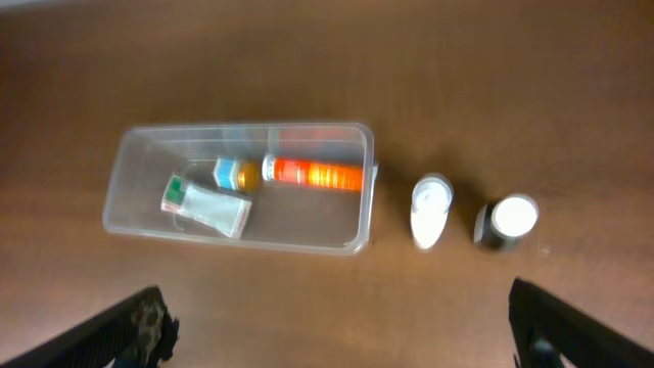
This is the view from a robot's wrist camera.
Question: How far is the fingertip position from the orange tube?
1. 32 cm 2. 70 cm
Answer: 1

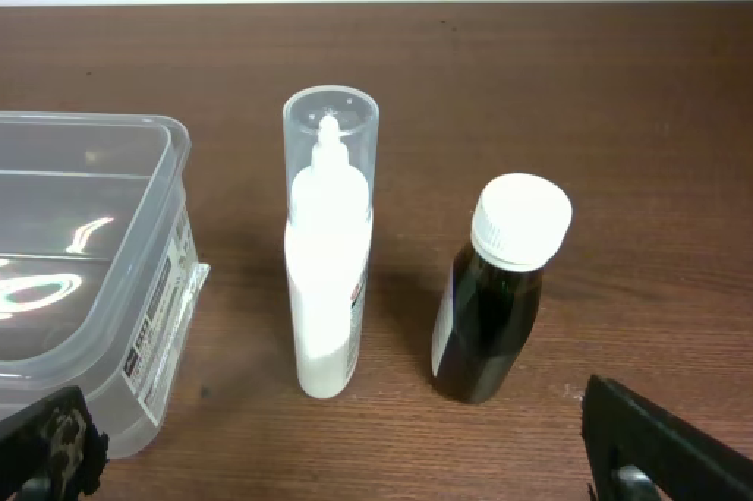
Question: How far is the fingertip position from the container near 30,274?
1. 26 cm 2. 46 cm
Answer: 1

